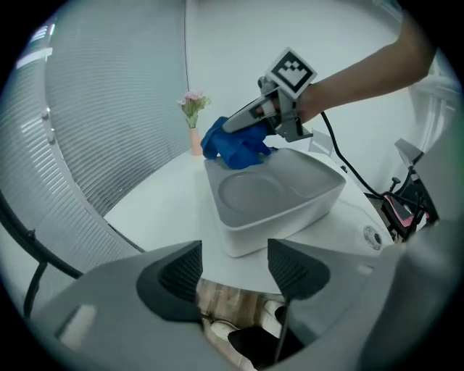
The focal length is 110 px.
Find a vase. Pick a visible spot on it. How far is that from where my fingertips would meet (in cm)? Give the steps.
Where the fingertips would meet: pixel (240, 236), depth ≈ 11.0 cm
Vase: pixel (197, 151), depth ≈ 49.7 cm
Forward = object depth - fingertip depth = 49.7 - 11.0 = 38.7 cm
Right of the fingertips ≈ -17.5 cm
Down from the fingertips ≈ -22.1 cm
Total distance = √(forward² + right² + down²) = √(38.7² + (-17.5)² + (-22.1)²) = 47.9 cm
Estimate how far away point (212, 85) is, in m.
0.838
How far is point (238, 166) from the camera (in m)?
0.218
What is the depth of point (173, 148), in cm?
83.8
